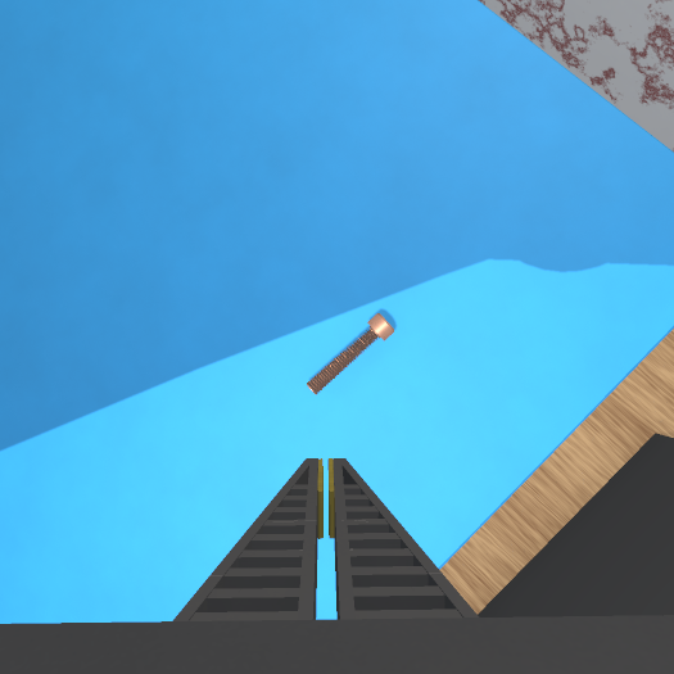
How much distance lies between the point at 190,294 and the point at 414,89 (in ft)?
0.776

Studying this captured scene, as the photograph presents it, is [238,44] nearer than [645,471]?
Yes

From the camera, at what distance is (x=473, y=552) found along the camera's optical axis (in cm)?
113.8

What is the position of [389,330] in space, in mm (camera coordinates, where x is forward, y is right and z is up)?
(379, 38, 5)

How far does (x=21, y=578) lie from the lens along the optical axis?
42.1 cm

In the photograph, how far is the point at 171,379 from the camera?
16.31 inches

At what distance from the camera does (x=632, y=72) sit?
2.263 feet

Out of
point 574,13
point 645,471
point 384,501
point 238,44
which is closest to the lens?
point 384,501

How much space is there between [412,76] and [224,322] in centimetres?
24.1

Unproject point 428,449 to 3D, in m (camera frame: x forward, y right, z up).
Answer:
(0.387, 0.067, -0.083)

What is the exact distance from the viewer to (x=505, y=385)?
382 mm

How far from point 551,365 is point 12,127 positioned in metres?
0.480

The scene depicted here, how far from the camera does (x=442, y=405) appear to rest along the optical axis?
0.387m

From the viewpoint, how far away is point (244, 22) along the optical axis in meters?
0.422

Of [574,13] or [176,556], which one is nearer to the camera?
[176,556]

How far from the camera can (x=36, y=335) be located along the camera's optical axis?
43.1 centimetres

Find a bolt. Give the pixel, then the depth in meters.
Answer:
[352,352], 0.384 meters

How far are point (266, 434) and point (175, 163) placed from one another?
230 mm
